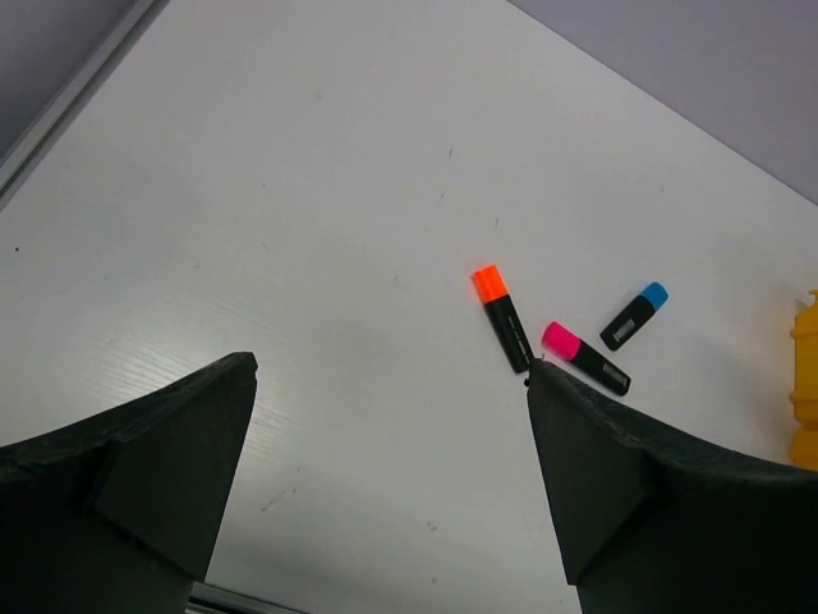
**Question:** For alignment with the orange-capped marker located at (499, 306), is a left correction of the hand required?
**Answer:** no

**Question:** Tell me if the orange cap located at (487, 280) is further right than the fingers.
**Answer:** yes

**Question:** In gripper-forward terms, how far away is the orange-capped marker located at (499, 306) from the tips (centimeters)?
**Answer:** 21.9

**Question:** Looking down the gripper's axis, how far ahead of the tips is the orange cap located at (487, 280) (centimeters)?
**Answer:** 24.0

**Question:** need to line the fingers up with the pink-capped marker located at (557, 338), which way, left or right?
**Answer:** right

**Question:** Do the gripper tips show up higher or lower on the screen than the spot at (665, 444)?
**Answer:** higher

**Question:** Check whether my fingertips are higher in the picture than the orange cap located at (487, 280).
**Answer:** no

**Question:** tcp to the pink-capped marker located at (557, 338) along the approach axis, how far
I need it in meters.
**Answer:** 0.206

